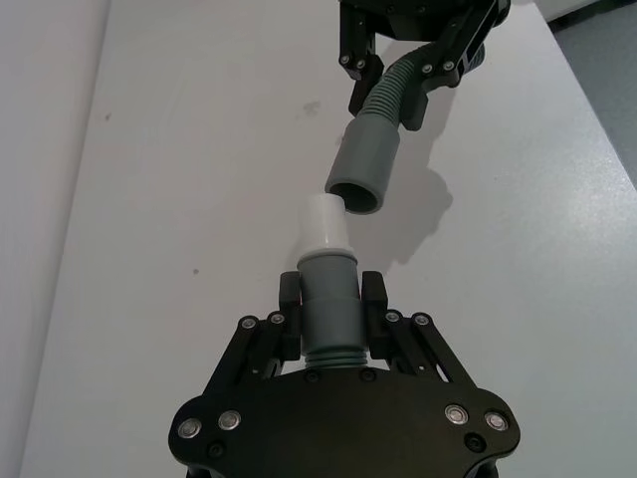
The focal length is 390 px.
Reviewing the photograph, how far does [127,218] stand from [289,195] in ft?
0.564

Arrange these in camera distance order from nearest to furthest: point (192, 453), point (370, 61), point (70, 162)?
point (192, 453) < point (370, 61) < point (70, 162)

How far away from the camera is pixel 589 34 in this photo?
3.722 ft

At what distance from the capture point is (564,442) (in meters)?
0.210

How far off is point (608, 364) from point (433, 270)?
11.1cm

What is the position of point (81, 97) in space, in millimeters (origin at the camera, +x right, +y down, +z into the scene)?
(-314, -190, 515)

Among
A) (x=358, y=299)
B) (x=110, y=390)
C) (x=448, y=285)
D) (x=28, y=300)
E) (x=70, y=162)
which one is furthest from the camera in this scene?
(x=70, y=162)

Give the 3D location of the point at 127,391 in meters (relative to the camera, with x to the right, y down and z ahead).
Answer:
(-0.150, 0.120, 0.308)

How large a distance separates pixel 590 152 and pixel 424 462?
266 mm

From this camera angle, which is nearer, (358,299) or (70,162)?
(358,299)

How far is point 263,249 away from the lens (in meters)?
0.324

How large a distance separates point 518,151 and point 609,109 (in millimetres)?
1028

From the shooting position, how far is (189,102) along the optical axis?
43.2 cm

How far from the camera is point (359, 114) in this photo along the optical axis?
18.8cm

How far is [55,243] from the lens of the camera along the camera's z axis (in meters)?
0.414

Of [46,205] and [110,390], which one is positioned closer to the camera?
[110,390]

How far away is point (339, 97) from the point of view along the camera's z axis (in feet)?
1.202

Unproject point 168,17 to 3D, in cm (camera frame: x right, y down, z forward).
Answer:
(-19.9, -29.8, 51.9)

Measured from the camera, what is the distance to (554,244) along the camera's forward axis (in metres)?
0.252

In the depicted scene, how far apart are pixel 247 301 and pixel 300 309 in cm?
16.4

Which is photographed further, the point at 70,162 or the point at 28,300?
the point at 70,162

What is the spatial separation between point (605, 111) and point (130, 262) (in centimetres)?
121.9

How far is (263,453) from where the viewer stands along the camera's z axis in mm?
89
